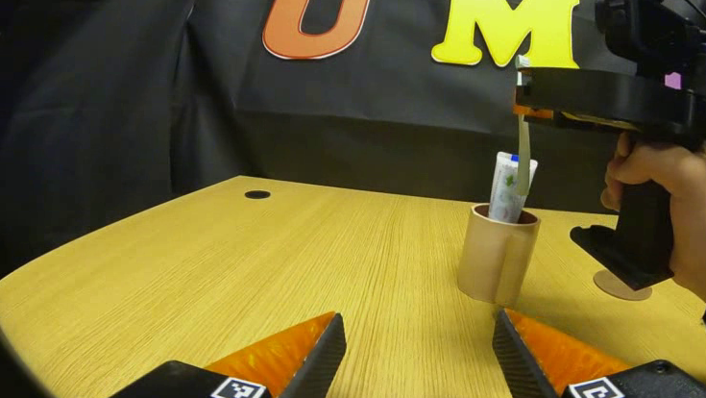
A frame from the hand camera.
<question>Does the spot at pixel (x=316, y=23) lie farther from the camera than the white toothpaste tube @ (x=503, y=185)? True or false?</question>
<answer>true</answer>
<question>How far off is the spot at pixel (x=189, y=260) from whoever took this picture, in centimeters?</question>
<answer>33.1</answer>
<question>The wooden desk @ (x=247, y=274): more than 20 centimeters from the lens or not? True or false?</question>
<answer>true</answer>
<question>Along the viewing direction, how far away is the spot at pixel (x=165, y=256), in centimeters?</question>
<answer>32.9</answer>
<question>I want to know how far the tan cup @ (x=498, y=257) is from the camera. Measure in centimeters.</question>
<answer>26.1</answer>
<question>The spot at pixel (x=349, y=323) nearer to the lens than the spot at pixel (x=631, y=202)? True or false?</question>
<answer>false</answer>
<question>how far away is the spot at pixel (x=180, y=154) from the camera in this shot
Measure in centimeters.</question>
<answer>73.5</answer>
